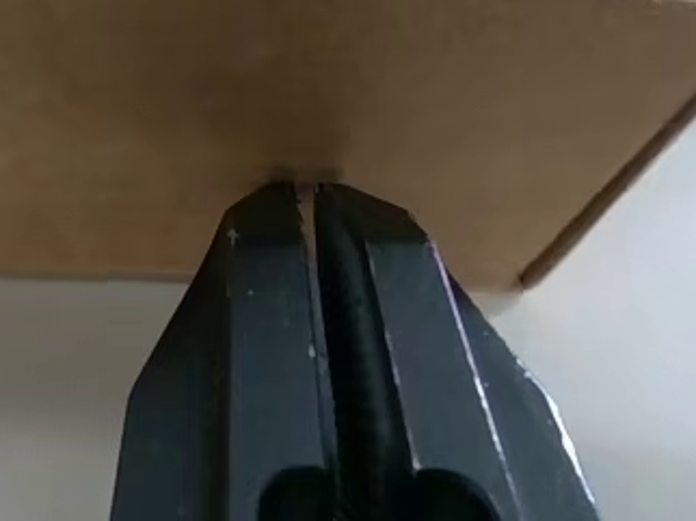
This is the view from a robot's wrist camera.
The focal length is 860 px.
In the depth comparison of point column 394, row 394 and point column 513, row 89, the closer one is point column 394, row 394.
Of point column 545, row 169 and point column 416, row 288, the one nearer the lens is point column 416, row 288.
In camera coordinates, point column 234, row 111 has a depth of 83 mm.
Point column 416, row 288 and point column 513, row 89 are 29 mm apart.
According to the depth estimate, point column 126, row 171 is 88 mm from the camera.
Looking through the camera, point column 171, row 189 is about 92 mm away.
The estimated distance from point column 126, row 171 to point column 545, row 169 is 49 mm.
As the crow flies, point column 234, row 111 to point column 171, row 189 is 14 mm.
